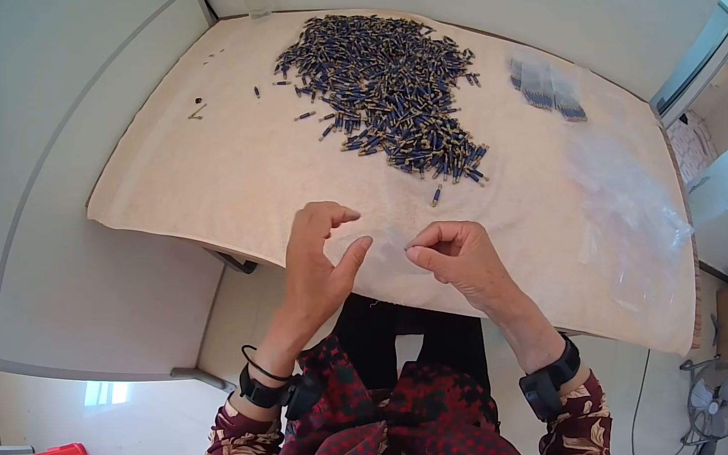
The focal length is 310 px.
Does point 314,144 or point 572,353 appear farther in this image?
point 314,144

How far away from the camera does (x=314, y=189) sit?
45.4cm

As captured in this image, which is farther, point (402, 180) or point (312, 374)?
point (312, 374)

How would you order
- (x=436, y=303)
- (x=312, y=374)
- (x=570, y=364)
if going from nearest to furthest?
(x=570, y=364) → (x=436, y=303) → (x=312, y=374)

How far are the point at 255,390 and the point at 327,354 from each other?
27.7 centimetres

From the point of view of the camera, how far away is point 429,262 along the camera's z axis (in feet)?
0.960

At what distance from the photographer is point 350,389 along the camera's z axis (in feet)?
1.559

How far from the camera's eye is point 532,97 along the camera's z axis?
0.531 m

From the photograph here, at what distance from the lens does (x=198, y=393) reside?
94.8 centimetres

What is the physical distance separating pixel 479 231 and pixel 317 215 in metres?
0.163

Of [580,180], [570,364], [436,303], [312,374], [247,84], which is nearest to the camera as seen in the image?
[570,364]

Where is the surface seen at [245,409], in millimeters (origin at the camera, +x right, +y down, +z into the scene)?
(-142, 212, 295)

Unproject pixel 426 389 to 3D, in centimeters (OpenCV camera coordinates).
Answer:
(10.2, 26.4, 44.4)

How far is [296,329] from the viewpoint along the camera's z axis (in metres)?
0.282

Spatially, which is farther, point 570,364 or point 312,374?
point 312,374

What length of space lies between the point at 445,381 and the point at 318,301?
1.048 ft

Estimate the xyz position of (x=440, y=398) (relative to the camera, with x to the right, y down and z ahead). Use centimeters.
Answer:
(12.3, 27.4, 42.7)

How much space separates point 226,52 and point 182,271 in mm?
825

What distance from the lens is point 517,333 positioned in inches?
10.88

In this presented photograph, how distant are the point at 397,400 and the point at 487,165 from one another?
403 mm

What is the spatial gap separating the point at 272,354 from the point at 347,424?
20.0cm

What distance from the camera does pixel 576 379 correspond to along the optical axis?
0.836ft

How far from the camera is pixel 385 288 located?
390 millimetres
